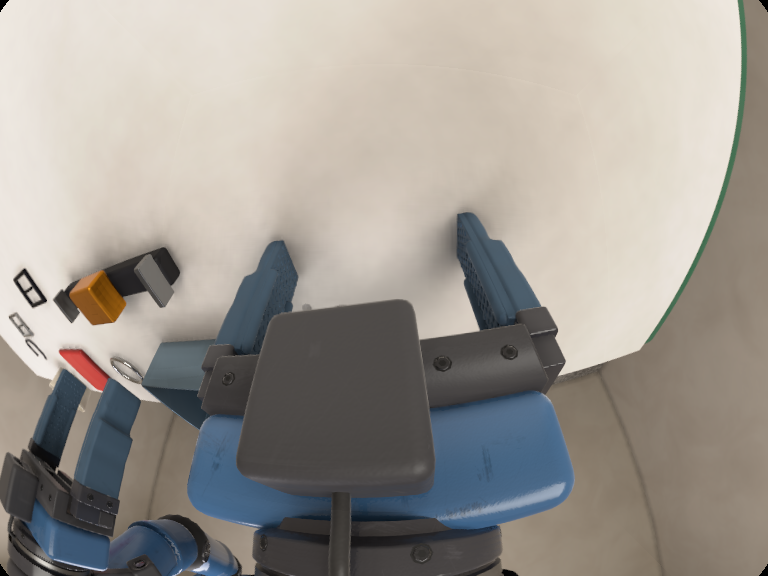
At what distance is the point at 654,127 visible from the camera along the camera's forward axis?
0.098m

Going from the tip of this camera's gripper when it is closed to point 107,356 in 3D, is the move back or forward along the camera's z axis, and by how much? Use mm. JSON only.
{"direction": "forward", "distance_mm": 82}

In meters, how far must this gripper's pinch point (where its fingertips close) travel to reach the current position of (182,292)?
0.145

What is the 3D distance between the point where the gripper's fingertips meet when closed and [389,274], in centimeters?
2.3

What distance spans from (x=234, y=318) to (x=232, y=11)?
5.43 inches

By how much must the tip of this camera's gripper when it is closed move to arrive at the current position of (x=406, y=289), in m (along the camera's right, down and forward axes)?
(0.021, 0.024, 0.022)

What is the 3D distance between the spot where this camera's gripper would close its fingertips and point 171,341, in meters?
0.213

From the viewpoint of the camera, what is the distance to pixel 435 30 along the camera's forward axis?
0.274 ft

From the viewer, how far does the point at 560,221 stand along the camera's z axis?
0.147 m

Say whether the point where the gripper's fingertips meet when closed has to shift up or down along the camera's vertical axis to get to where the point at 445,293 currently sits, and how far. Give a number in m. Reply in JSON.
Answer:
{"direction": "down", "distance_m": 0.027}

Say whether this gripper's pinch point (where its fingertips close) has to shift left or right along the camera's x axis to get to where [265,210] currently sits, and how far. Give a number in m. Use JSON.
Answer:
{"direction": "left", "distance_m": 0.056}

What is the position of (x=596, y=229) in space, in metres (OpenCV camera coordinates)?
(0.141, -0.039, 0.150)

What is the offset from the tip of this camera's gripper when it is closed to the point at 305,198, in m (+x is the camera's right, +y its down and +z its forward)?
(-0.033, -0.022, -0.021)

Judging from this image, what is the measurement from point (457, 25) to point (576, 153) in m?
0.090

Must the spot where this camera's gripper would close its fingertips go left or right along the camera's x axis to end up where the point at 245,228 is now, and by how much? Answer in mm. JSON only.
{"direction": "left", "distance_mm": 71}

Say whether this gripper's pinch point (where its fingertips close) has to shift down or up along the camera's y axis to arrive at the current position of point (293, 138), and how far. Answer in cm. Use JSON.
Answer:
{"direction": "up", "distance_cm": 4.6}

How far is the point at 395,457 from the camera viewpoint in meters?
0.034

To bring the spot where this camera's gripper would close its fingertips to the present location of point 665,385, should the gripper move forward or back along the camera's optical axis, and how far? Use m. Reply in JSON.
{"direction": "forward", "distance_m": 0.928}

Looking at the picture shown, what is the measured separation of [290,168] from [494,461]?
138 millimetres

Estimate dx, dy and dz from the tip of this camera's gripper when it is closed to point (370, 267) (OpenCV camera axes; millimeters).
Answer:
(-1, 11, 10)
